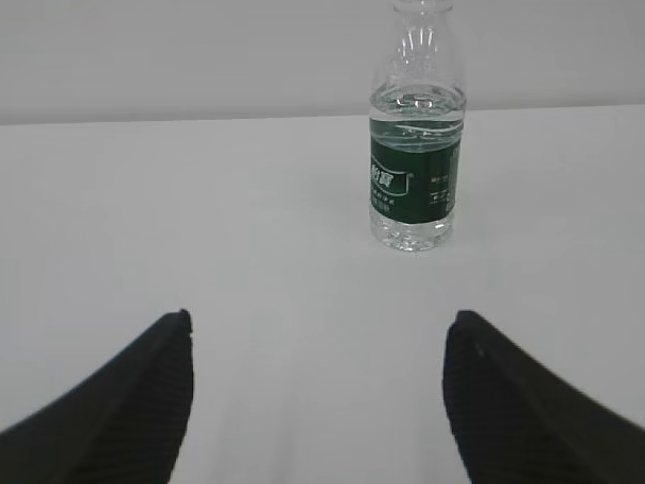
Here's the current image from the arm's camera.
Is the point at <166, 66> farther from the camera than the point at <599, 313>, or is it the other way around?
The point at <166, 66>.

Tell me if the point at <393, 214> is farther away than the point at <422, 37>. Return a boolean.
True

How far does the point at <492, 279> lie from the point of view of this shot?
Approx. 335 mm.

The point at <265, 231> is how far from the camera?
Approx. 394 mm.

